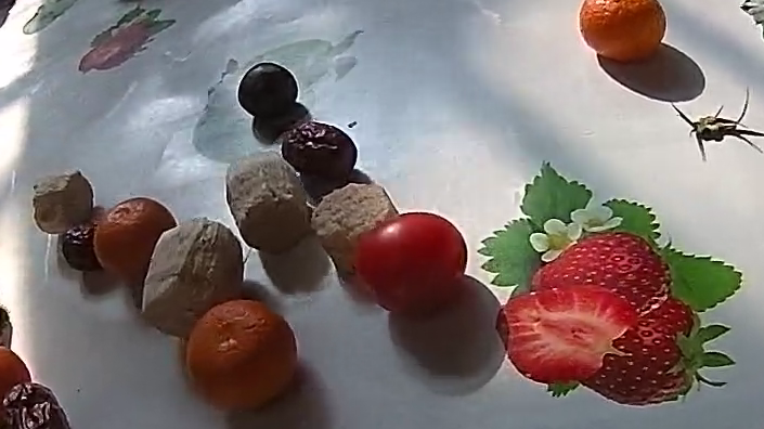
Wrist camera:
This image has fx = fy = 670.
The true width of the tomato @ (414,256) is 31 mm.
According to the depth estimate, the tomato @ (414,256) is 180 mm from the camera.
